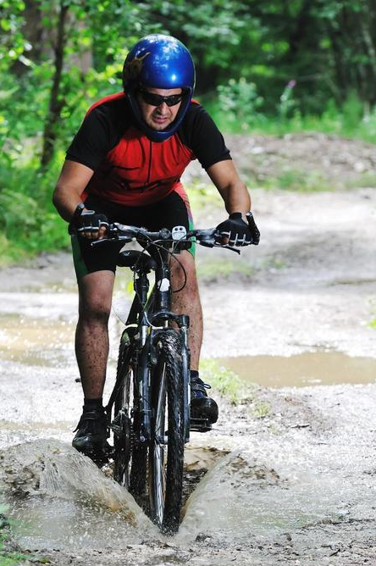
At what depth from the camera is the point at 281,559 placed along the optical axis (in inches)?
360

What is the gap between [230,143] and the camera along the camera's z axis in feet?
139

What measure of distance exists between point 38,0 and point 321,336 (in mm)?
9253

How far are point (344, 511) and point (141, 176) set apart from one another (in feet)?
6.27

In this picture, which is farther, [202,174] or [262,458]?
[202,174]

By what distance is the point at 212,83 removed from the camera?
6563 centimetres

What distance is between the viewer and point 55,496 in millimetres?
10394

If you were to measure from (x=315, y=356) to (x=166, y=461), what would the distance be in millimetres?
8059

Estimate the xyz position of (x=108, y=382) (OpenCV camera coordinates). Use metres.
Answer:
(-0.58, 0.72, 16.37)

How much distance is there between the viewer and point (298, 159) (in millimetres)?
40284

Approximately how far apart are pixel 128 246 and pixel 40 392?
12435mm

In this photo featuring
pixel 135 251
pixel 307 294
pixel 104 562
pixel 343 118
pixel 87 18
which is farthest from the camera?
pixel 343 118

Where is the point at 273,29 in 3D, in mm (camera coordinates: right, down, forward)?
(2427, -7161, 63682)

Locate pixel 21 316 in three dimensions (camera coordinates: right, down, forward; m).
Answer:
(-1.53, 0.31, 20.74)

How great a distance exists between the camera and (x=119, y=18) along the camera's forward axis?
89.6 feet

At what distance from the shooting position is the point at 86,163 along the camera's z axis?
10684 mm

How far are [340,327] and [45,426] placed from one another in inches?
275

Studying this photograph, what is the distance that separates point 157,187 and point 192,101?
1.73 feet

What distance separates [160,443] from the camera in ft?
33.3

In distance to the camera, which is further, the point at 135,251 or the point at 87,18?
the point at 87,18

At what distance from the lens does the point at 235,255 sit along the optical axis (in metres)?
28.6

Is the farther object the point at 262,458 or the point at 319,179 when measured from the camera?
the point at 319,179

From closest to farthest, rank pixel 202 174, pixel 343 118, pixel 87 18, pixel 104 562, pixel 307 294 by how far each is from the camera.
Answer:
pixel 104 562
pixel 307 294
pixel 87 18
pixel 202 174
pixel 343 118
